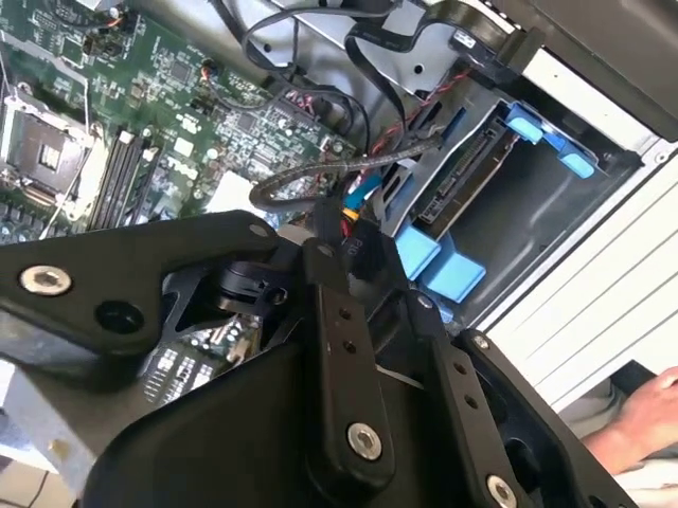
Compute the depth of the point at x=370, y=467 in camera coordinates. 62 millimeters
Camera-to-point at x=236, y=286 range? 105 millimeters
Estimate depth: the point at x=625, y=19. 154 millimeters
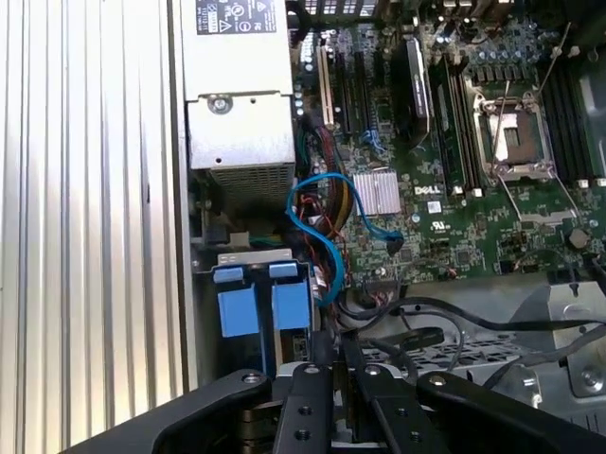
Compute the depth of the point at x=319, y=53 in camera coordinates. 377 millimeters
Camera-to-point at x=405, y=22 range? 338 millimeters
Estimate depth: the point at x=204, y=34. 229 millimeters
